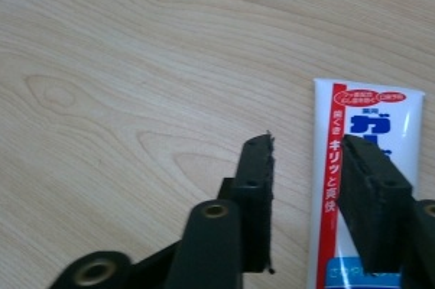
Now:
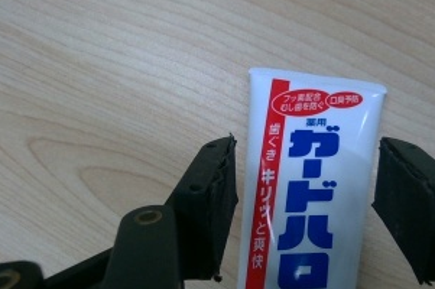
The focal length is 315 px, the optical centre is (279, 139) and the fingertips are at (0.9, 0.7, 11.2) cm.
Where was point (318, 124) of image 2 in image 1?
[372, 112]
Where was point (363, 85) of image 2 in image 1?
[405, 89]
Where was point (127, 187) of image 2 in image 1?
[212, 169]
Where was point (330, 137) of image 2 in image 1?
[382, 121]
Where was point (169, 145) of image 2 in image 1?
[247, 136]
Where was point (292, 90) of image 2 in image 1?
[349, 90]
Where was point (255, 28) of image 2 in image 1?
[316, 54]
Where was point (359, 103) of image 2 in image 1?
[403, 99]
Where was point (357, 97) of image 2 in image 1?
[401, 95]
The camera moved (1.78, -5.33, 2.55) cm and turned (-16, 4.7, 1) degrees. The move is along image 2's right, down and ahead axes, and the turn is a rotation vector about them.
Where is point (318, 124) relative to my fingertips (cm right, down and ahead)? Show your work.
Same point in image 1: (372, 112)
Lens distortion: small
Without the rotation = (372, 112) rotated by (16, -4.7, -1) degrees = (348, 19)
Disparity in y = 19 - 124 = -105 px
Pixels from centre = 19 - 139 = -120 px
Depth = (focal length * move down - pixels from centre * move ahead) / disparity = (315 * (-5.33) - (-120) * 2.55) / (-105) = (-1678.95 - (-306)) / (-105) = -1372.95 / (-105) = 13.1 cm
Right of the camera = (x - centre x) * depth / focal length = (318 - 279) * 13.1 / 315 = 1.6 cm
Down from the camera = (y - centre y) * depth / focal length = (124 - 139) * 13.1 / 315 = -0.6 cm
From the fingertips = (right, down, depth) - fingertips = (1.6, -0.6, 13.1) - (0.9, 0.7, 11.2) = (0.7, -1.3, 1.9) cm
Is that point where the fingertips would close? no
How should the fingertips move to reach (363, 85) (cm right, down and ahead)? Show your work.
Same point in image 1: (405, 89)
Lens distortion: small
Without the rotation = (405, 89) rotated by (16, -4.7, -1) degrees = (384, -7)
Disparity in y = -7 - 85 = -92 px
Pixels from centre = -7 - 139 = -146 px
Depth = (focal length * move down - pixels from centre * move ahead) / disparity = (315 * (-5.33) - (-146) * 2.55) / (-92) = (-1678.95 - (-372.3)) / (-92) = -1306.65 / (-92) = 14.2 cm
Right of the camera = (x - centre x) * depth / focal length = (363 - 279) * 14.2 / 315 = 3.8 cm
Down from the camera = (y - centre y) * depth / focal length = (85 - 139) * 14.2 / 315 = -2.4 cm
From the fingertips = (right, down, depth) - fingertips = (3.8, -2.4, 14.2) - (0.9, 0.7, 11.2) = (2.9, -3.1, 3.0) cm
Is that point where the fingertips would close? no
